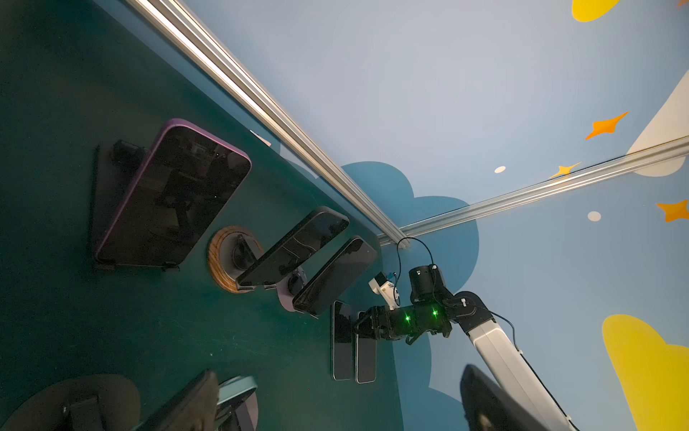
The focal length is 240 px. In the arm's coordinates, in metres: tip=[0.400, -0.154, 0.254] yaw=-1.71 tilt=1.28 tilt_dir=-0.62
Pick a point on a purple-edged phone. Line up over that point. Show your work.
Purple-edged phone: at (192, 171)
Spot straight below the gripper: (101, 393)
Error right in the image ≈ -0.038 m (as if seen from straight overhead; perspective puts the point's pixel right of the landing spot)
Error up in the image ≈ 0.138 m
Image right, in the arm's axes = (cos(yaw), sin(yaw)) = (cos(-1.71), sin(-1.71)) = (-0.139, -0.990)
Image up, in the arm's axes = (-sin(yaw), cos(yaw)) = (0.990, -0.139)
Move = error right * image right + error up * image up = -0.038 * (-0.139, -0.990) + 0.138 * (0.990, -0.139) = (0.142, 0.018) m
Goal = tip + move = (0.400, -0.154) + (0.142, 0.018) = (0.542, -0.136) m
Length of the move = sqrt(0.142^2 + 0.018^2) = 0.143 m
Lined up before moving (within 0.02 m)? 0.143 >= 0.02, so no
